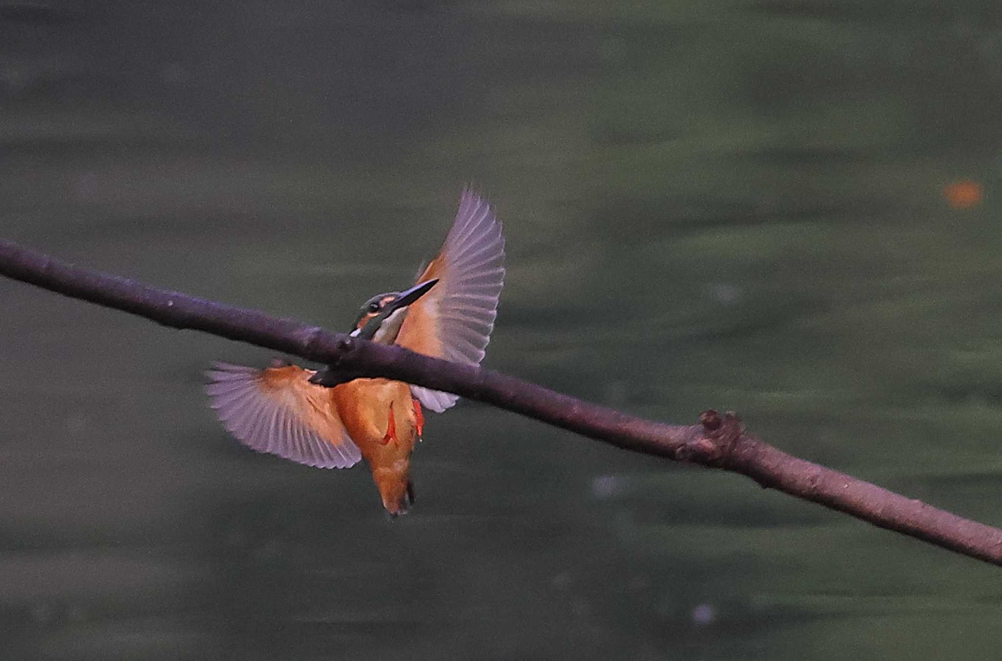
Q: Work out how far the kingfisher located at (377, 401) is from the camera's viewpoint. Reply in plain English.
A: Seen from the camera, the kingfisher located at (377, 401) lies at a depth of 45.1 inches.
